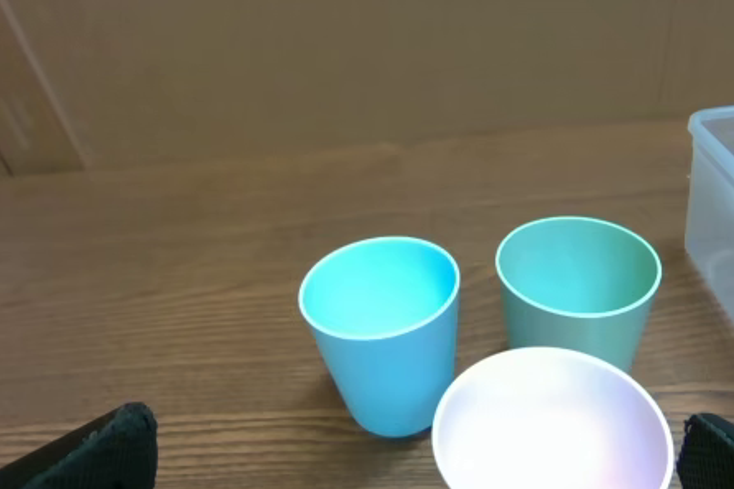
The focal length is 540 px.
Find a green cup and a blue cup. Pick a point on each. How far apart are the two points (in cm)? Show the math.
Green cup: pixel (580, 270), depth ≈ 29.4 cm
Blue cup: pixel (379, 288), depth ≈ 29.0 cm
Gap in the image plane ≈ 11.0 cm
Depth gap = 29.4 - 29.0 = 0.4 cm
Total distance = sqrt(gap in the image plane^2 + depth gap^2) = sqrt(11.0^2 + 0.4^2) = 11.0 cm
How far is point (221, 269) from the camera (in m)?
0.424
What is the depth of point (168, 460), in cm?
27.9
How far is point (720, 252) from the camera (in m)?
0.321
